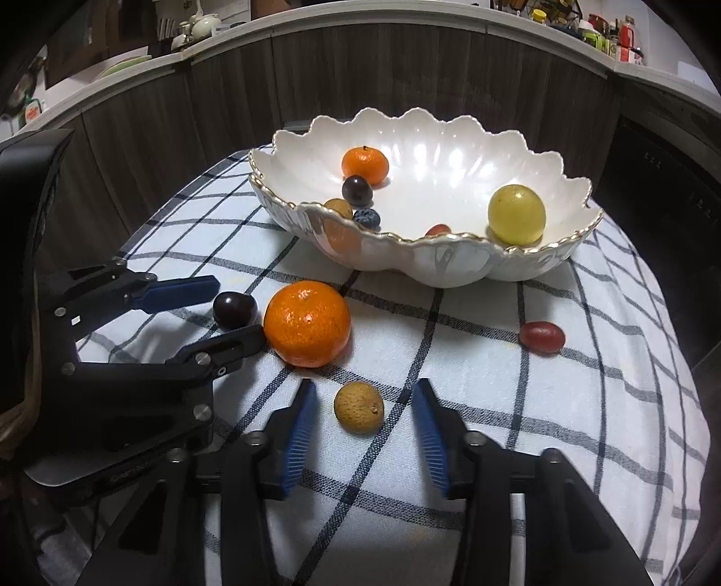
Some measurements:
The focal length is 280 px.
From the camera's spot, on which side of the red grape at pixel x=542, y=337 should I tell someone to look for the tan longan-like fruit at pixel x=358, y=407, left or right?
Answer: left
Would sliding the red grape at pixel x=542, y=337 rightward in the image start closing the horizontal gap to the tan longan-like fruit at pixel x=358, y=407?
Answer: no
